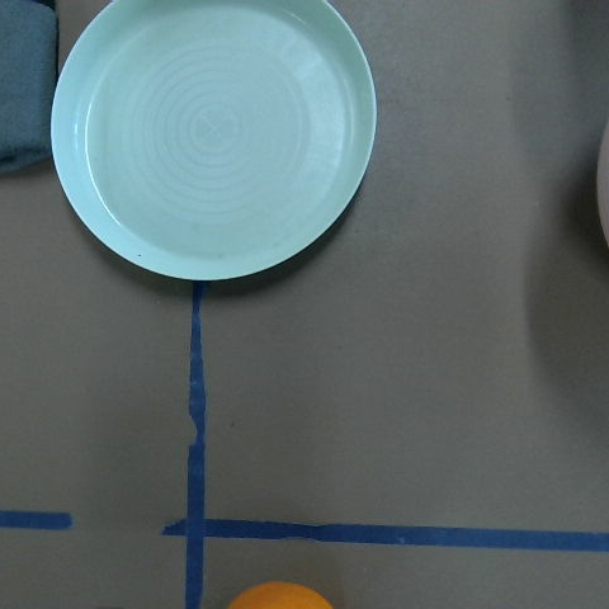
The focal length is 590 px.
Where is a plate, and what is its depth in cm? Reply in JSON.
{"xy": [215, 121], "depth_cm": 35.1}
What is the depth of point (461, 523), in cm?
31.7
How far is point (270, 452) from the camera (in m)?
0.331
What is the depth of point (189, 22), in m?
0.358
